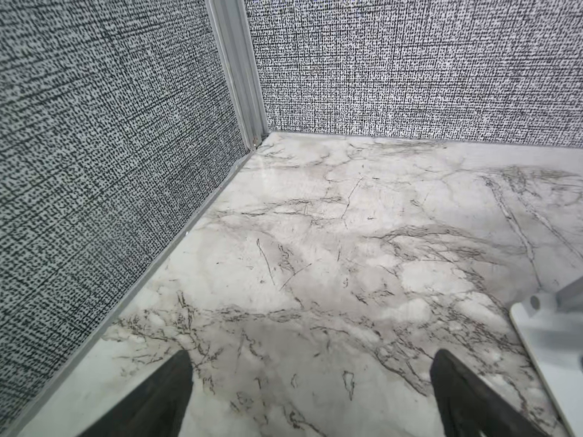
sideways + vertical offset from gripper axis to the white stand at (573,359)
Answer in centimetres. To line the gripper up with the white stand at (573,359) in its own frame, it should move 17.3 centimetres to the right and 5.8 centimetres down.
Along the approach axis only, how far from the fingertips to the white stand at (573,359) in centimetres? I'd say 4.1 centimetres.
